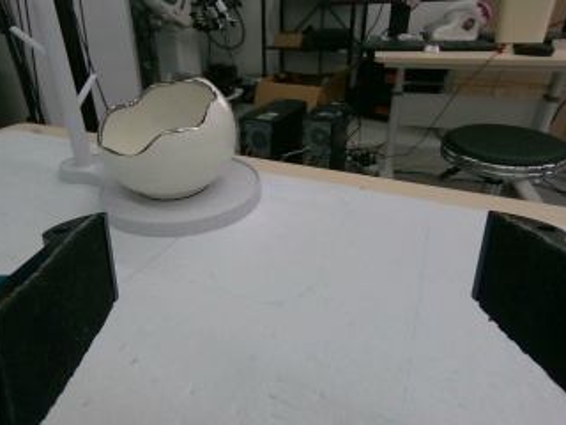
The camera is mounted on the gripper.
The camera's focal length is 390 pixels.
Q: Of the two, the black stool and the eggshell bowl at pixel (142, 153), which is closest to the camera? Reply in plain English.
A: Pretty sure it's the eggshell bowl.
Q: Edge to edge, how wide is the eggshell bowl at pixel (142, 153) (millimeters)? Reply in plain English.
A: I'd estimate 124 millimeters.
